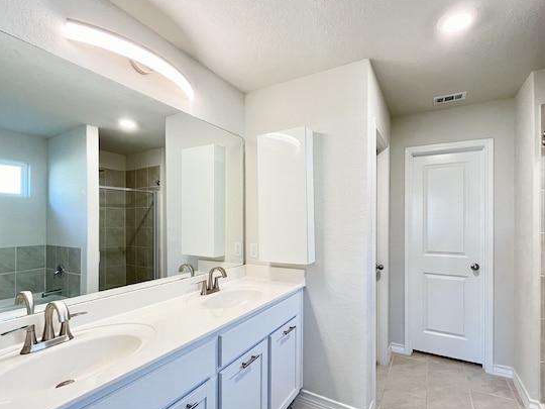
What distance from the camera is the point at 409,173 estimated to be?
2504 millimetres

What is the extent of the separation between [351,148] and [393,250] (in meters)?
1.37

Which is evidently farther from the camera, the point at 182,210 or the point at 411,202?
the point at 411,202

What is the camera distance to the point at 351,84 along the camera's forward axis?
5.66 feet

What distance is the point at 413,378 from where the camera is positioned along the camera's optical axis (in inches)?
79.7

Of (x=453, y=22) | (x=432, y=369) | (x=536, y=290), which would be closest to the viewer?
(x=453, y=22)

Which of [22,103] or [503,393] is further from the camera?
[503,393]

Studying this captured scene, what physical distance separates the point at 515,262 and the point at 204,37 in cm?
279

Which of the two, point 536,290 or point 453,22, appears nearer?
point 453,22

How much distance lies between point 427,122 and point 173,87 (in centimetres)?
221

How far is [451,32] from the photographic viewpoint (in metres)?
1.43

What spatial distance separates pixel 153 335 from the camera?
104 centimetres

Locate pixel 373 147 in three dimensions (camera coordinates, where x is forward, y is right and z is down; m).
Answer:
(1.72, 0.67, -0.37)

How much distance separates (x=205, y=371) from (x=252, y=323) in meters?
0.33

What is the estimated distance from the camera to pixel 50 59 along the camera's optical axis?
1.16m

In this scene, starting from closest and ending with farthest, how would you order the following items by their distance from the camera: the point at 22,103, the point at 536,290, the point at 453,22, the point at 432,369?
the point at 22,103, the point at 453,22, the point at 536,290, the point at 432,369

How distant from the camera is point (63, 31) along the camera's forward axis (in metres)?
1.19

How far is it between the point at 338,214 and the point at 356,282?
17.8 inches

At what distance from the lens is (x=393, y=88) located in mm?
2044

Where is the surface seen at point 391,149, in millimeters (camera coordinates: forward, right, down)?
(2599, 1197, -539)

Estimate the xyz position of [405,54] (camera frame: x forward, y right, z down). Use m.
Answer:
(1.63, 0.82, -0.92)

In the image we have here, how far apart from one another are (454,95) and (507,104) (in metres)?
0.48

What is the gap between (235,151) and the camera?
2107 millimetres
